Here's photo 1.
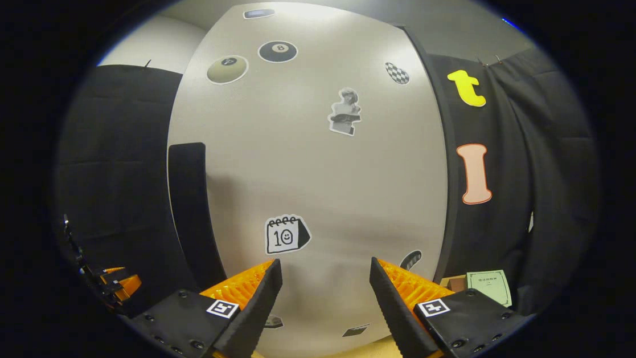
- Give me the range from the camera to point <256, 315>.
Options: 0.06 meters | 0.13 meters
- 0.06 meters
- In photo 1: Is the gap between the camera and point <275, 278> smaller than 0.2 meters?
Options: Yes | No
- Yes
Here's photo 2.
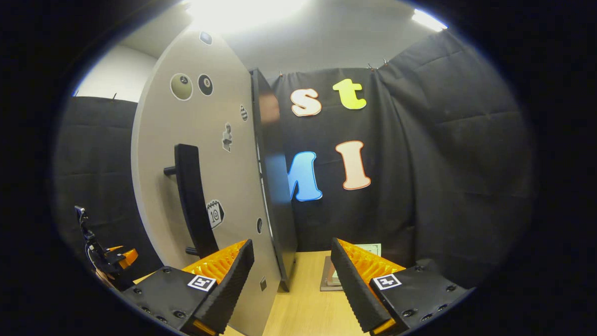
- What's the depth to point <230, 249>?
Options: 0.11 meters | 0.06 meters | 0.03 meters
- 0.11 meters
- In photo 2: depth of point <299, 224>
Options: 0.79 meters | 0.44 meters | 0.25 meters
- 0.79 meters
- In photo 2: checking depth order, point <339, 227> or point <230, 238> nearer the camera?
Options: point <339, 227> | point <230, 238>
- point <230, 238>
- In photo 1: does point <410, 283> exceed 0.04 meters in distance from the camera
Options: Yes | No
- Yes
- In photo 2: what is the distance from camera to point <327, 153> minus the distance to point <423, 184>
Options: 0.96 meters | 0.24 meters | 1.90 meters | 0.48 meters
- 0.24 meters
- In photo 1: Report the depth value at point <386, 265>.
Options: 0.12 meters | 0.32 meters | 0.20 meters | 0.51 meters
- 0.12 meters
